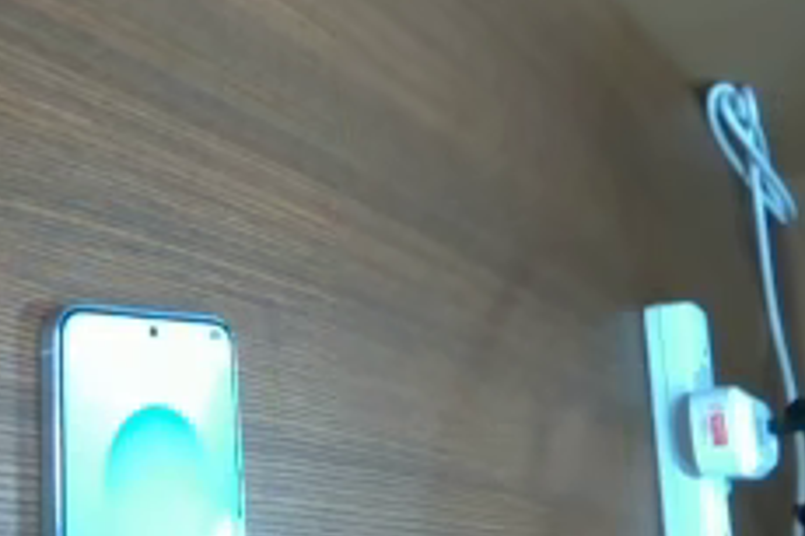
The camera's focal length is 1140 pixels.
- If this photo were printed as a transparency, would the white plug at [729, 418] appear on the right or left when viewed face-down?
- left
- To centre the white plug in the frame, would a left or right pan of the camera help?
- right
